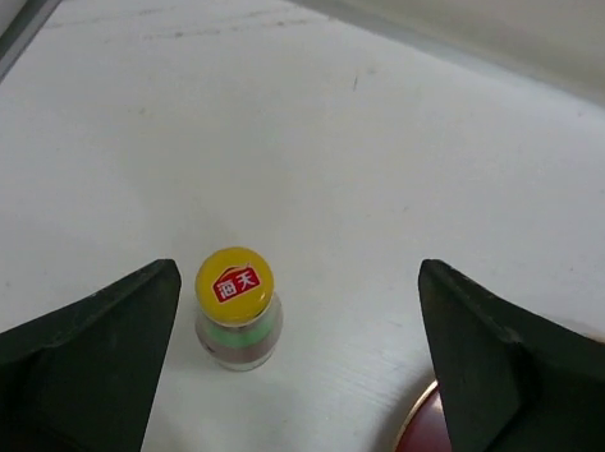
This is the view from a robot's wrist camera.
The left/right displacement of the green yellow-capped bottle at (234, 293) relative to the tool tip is 2.7 cm to the left.
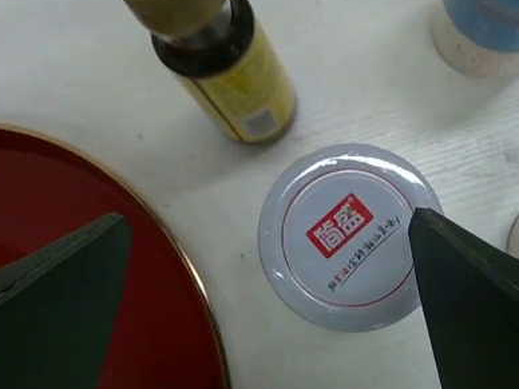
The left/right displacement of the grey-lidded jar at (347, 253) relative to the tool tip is 2.5 cm to the right.
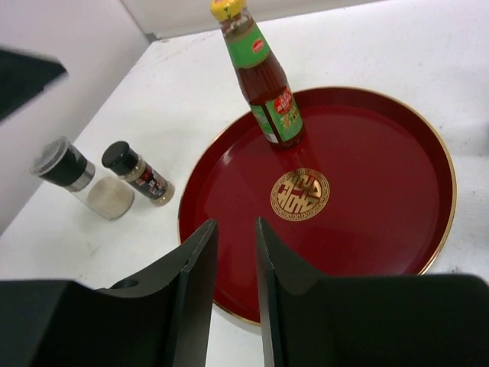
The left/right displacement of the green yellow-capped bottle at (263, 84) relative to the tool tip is 2.6 cm to the right.
